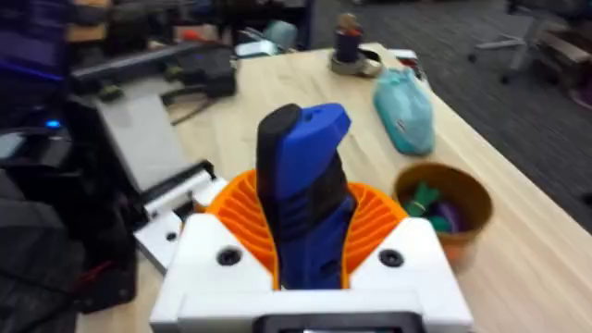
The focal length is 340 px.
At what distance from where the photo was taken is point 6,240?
1531mm

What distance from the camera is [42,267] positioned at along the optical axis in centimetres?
143.4

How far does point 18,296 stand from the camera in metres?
1.328

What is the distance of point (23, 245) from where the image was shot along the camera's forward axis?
4.970 feet

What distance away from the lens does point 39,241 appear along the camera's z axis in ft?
5.035

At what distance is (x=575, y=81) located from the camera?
2.451 metres
